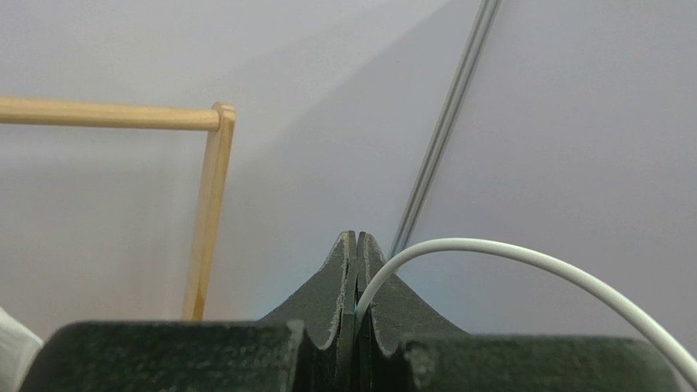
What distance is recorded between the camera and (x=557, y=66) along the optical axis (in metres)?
0.835

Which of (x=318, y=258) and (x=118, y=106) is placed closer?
(x=118, y=106)

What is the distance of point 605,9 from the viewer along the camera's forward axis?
2.501 ft

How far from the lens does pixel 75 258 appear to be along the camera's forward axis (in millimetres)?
697

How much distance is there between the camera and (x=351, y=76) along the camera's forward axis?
2.734ft

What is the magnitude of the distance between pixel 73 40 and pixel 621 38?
2.789 ft

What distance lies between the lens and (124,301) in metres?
0.788

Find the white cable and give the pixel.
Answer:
(530, 260)

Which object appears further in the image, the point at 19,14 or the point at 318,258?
the point at 318,258

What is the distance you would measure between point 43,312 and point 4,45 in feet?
1.381

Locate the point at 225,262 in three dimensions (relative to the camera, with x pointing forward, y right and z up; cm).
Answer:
(87.9, -24.4, -13.2)

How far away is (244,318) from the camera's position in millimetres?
989

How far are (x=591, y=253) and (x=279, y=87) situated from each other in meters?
0.641

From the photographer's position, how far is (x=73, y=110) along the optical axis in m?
0.480

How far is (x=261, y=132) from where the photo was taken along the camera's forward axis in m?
0.780

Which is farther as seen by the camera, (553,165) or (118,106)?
(553,165)

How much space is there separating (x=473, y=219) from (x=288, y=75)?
1.741 ft

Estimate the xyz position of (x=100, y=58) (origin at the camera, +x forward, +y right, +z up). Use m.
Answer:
(0.579, -0.328, 0.182)
